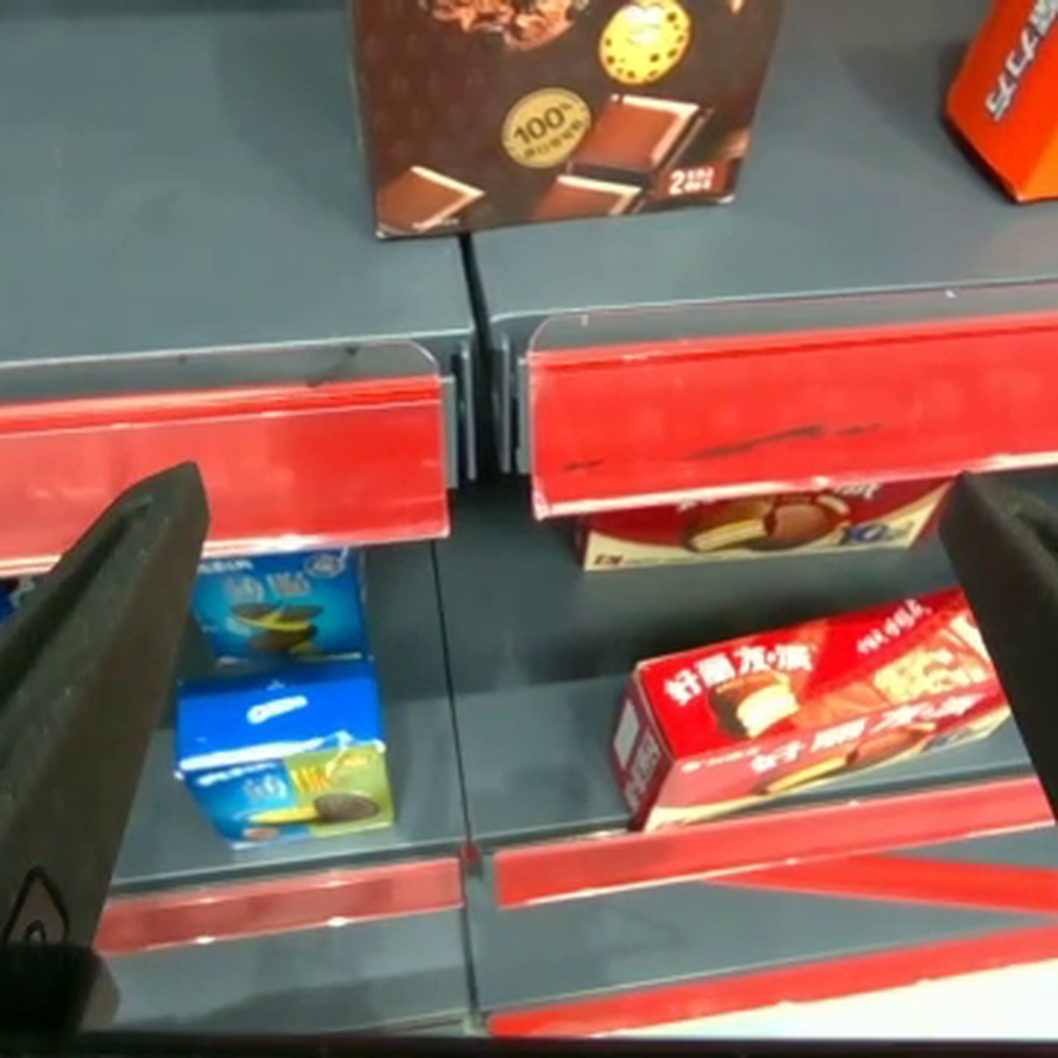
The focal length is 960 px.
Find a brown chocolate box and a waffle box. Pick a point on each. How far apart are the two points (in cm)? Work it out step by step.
Brown chocolate box: at (553, 107), depth ≈ 20.1 cm
Waffle box: at (783, 709), depth ≈ 45.7 cm
Difference in the image plane ≈ 21.3 cm
Depth difference = 45.7 - 20.1 = 25.6 cm
Straight-line distance = sqrt(difference in the image plane^2 + depth difference^2) = sqrt(21.3^2 + 25.6^2) = 33.3 cm
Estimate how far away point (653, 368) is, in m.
0.20
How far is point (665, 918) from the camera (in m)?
0.57
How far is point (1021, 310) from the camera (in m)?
0.21
